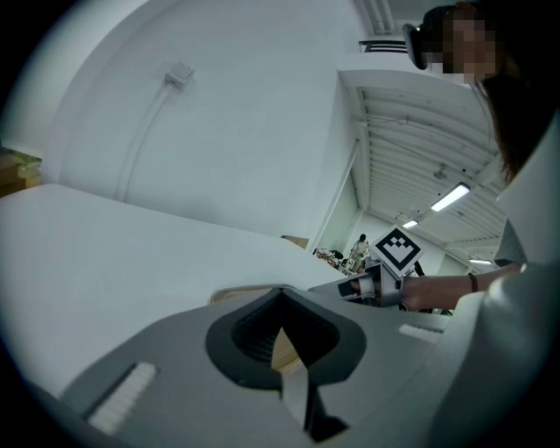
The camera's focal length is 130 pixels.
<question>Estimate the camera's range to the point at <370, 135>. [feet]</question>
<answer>Looks like 5.6 ft.</answer>
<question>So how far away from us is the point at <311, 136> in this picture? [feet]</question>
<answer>About 3.0 ft from the camera.</answer>
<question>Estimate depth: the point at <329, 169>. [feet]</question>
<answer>4.5 ft or so.</answer>
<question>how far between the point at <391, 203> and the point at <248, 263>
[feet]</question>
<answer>Looks like 14.6 ft.</answer>
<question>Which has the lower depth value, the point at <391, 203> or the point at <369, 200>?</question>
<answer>The point at <391, 203>, it seems.</answer>
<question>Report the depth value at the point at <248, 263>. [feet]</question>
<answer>It's 1.2 ft away.</answer>
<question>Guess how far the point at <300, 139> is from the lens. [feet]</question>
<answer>2.8 ft from the camera.</answer>
